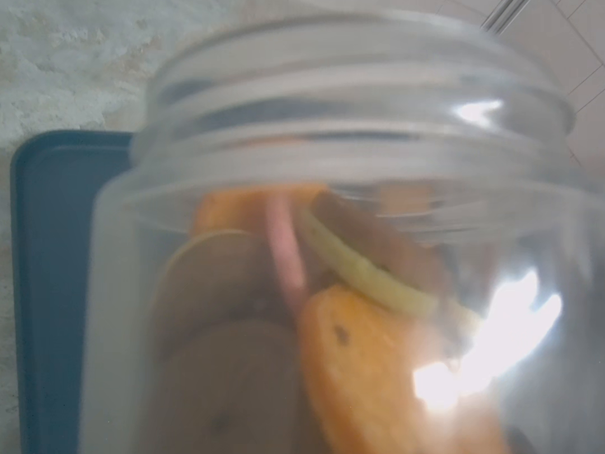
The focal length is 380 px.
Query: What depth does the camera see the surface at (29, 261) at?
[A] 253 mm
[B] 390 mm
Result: [A]
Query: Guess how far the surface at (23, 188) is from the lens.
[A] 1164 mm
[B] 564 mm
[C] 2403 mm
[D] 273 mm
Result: [D]
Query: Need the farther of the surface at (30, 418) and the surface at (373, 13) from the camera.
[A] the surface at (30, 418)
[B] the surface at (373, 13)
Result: [B]
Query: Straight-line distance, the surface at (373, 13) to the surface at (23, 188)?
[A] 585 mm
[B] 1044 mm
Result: [A]
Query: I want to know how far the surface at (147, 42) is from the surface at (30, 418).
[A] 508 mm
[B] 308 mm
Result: [B]
